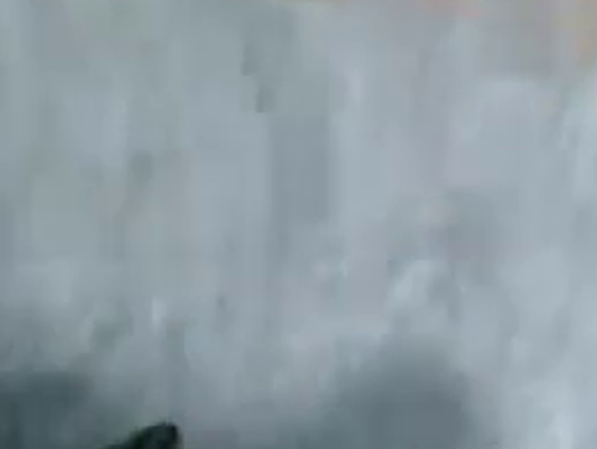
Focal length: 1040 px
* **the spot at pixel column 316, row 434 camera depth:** 145 mm
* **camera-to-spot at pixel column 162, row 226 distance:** 155 mm
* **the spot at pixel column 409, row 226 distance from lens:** 157 mm
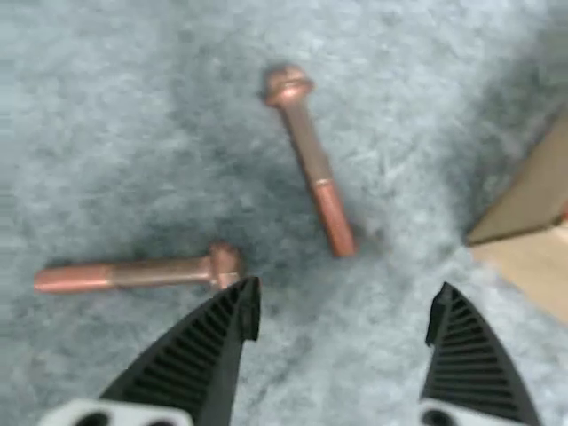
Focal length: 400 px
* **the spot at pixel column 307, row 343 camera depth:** 143 mm
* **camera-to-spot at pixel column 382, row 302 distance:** 146 mm
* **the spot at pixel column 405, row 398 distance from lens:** 140 mm
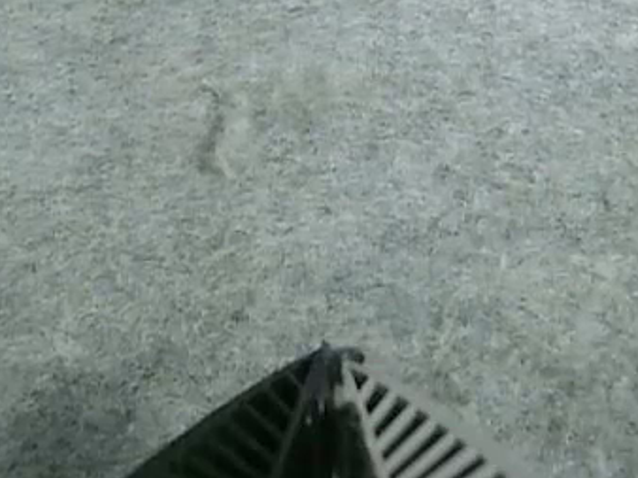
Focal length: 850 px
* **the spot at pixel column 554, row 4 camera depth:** 350 mm
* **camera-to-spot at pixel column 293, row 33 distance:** 334 mm
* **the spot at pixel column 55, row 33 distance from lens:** 332 mm
